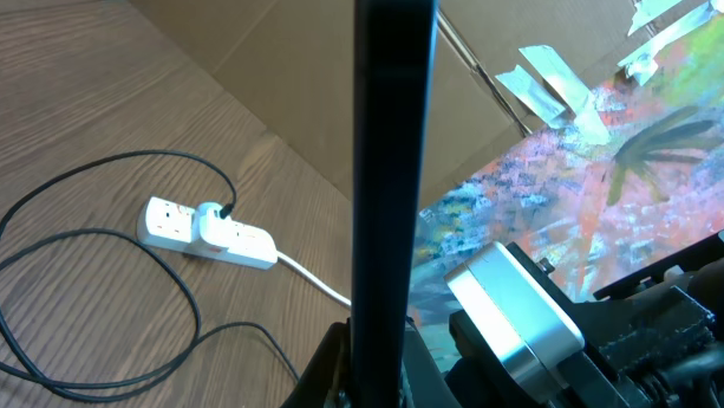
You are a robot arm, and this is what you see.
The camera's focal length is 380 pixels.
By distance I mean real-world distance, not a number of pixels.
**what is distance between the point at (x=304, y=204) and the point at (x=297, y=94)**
around 25.8 cm

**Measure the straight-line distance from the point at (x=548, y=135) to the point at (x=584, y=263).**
around 47.4 cm

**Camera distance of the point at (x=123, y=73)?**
around 62.7 cm

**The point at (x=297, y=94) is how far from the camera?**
around 88.0 cm

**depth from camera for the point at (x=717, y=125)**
around 95.1 cm

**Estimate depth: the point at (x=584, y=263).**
around 118.2 cm

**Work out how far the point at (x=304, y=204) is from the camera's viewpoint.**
around 82.9 cm

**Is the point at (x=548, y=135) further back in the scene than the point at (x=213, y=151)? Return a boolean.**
true

